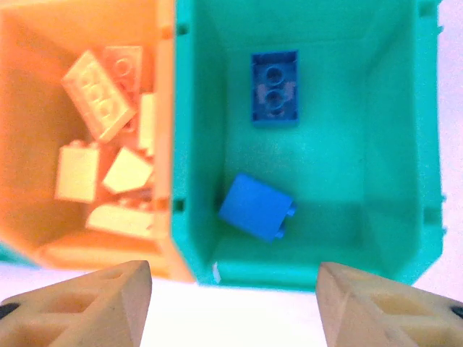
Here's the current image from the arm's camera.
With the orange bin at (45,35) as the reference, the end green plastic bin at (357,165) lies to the right in the picture.
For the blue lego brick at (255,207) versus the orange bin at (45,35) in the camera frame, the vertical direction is down.
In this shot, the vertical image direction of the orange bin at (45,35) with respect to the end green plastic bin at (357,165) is up.
